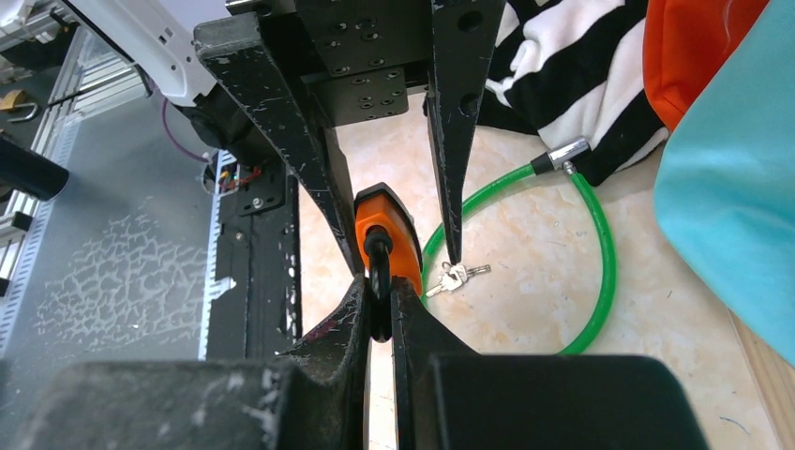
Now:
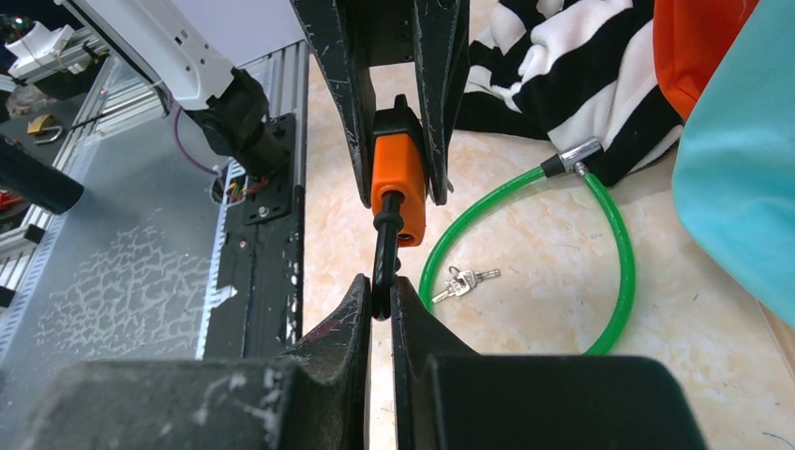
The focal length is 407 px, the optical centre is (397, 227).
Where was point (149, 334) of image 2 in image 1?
[151, 324]
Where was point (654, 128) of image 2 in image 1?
[640, 131]
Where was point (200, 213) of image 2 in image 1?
[193, 202]
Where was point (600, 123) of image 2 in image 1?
[589, 123]
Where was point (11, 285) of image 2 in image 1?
[4, 273]
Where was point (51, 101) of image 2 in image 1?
[18, 70]
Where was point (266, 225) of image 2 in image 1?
[261, 216]
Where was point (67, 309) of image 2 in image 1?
[66, 299]
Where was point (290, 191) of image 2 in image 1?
[283, 182]
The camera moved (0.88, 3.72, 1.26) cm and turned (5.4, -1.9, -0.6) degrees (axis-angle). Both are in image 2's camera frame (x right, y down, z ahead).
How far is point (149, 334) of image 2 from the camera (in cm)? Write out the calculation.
Same point in image 1: (151, 324)
Lens distortion: small
Without the rotation = (151, 324) rotated by (-5.4, 1.9, 0.6) degrees = (162, 361)
Shift in y = 361 - 334 = 27 px
Pixels from centre = 361 - 227 = 134 px
Depth = (focal length * move down - pixels from centre * move ahead) / shift = (407 * 3.72 - 134 * 1.26) / 27 = (1514.04 - 168.84) / 27 = 1345.2 / 27 = 49.8 cm
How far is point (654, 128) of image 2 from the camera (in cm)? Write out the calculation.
Same point in image 1: (640, 131)
Lens distortion: small
Without the rotation = (640, 131) rotated by (-5.4, 1.9, 0.6) degrees = (655, 172)
Shift in y = 172 - 128 = 44 px
Pixels from centre = 172 - 227 = -55 px
Depth = (focal length * move down - pixels from centre * move ahead) / shift = (407 * 3.72 - (-55) * 1.26) / 44 = (1514.04 - (-69.3)) / 44 = 1583.34 / 44 = 36.0 cm
